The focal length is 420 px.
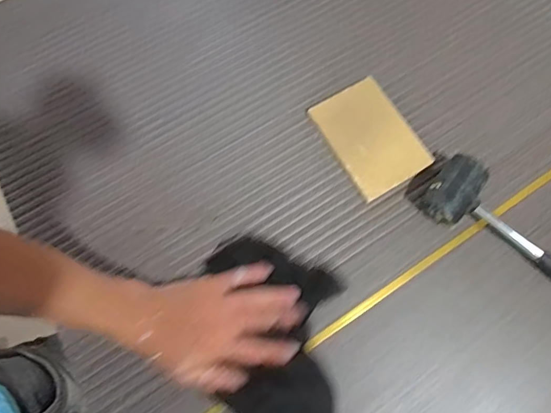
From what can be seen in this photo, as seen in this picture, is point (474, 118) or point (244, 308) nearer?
point (244, 308)

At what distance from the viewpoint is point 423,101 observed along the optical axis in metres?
0.53

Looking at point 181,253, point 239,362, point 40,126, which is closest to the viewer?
point 239,362

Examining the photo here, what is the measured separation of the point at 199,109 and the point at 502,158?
39.1 centimetres

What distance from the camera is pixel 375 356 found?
462 millimetres

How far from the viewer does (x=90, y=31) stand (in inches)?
22.20

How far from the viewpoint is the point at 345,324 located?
46.9cm

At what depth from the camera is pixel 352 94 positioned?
530 millimetres

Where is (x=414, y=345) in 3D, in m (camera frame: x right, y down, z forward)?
(0.147, 0.144, 0.462)

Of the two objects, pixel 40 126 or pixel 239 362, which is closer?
pixel 239 362

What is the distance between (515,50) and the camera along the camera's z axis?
0.55 m

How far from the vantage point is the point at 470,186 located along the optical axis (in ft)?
1.48

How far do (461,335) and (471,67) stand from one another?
1.123 ft

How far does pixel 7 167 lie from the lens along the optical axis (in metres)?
0.53

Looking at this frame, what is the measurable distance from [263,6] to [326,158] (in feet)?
0.81

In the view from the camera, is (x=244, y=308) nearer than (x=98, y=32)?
Yes

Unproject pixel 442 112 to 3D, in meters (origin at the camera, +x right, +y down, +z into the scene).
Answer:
(0.218, -0.123, 0.527)

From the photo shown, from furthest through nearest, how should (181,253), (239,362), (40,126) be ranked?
(40,126)
(181,253)
(239,362)

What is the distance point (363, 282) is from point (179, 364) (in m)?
0.21

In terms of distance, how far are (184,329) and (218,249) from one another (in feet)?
0.30

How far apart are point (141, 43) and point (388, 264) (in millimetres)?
433

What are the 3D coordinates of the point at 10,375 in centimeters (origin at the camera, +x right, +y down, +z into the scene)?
(-32.3, 20.2, 55.6)

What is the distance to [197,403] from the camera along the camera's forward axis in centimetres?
45.9
